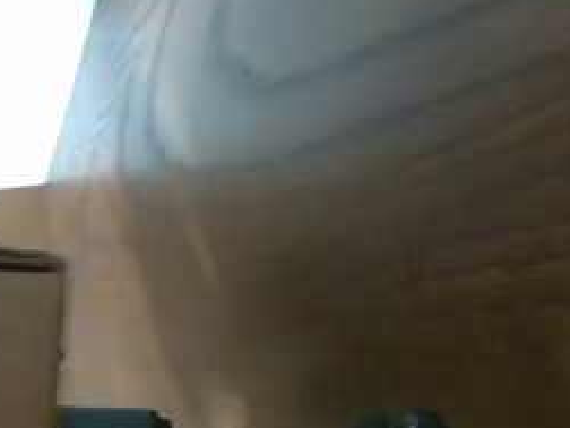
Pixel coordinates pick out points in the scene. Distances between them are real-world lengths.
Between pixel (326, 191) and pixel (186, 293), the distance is 16 cm.
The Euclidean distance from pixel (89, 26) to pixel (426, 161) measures 37 cm.
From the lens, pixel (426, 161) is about 13 cm away.
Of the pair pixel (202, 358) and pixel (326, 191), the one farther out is pixel (202, 358).
